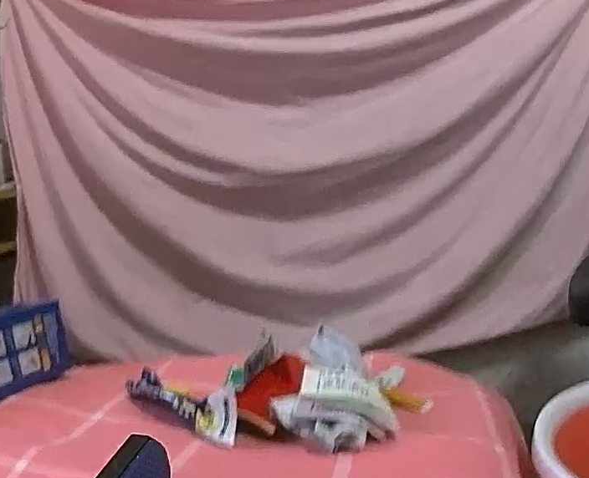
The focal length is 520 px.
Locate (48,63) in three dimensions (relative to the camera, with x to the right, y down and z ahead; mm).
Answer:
(-692, -489, 1255)

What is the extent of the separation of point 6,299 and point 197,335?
717mm

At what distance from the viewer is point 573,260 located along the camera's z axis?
1.105m

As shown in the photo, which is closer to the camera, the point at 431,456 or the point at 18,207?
the point at 431,456

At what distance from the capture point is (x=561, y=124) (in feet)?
3.588

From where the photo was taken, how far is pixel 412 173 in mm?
1173

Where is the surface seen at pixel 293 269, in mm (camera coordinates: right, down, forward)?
(-3, 71, 1213)

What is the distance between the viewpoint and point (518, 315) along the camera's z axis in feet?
3.767

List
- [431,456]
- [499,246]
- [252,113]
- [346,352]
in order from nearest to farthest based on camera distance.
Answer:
[431,456] → [346,352] → [499,246] → [252,113]

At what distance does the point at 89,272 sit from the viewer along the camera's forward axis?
1.266 meters

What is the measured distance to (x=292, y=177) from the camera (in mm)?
1194

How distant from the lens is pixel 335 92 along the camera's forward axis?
1.199 metres

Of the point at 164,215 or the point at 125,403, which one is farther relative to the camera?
the point at 164,215

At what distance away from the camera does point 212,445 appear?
328mm

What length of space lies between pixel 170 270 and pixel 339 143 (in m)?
0.516

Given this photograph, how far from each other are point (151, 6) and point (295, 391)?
3.886 feet

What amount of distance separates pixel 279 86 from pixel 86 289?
2.320 feet

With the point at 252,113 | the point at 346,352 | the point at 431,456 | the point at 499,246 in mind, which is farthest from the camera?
the point at 252,113

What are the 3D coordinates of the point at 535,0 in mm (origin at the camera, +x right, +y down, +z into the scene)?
(575, -620, 1093)

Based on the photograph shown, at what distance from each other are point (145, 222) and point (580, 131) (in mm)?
1081

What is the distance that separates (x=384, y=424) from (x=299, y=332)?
915 millimetres

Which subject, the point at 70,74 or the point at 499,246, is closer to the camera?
the point at 499,246

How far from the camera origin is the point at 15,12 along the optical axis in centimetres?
124.5
